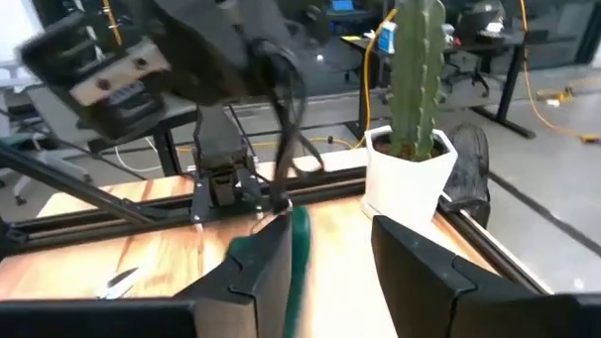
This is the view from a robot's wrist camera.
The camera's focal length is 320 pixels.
Comparing the spot at pixel [101, 101] with the spot at pixel [467, 129], the object at greater depth is the spot at pixel [467, 129].
The distance from the camera to the spot at pixel [558, 188] is 7 feet.
From where the picture was taken, the spot at pixel [173, 169] is about 5 feet away.
For the spot at pixel [10, 291] versus the spot at pixel [39, 197], the deeper object is the spot at pixel [39, 197].
The spot at pixel [39, 197] lies at a distance from the spot at pixel [467, 129] of about 9 feet.
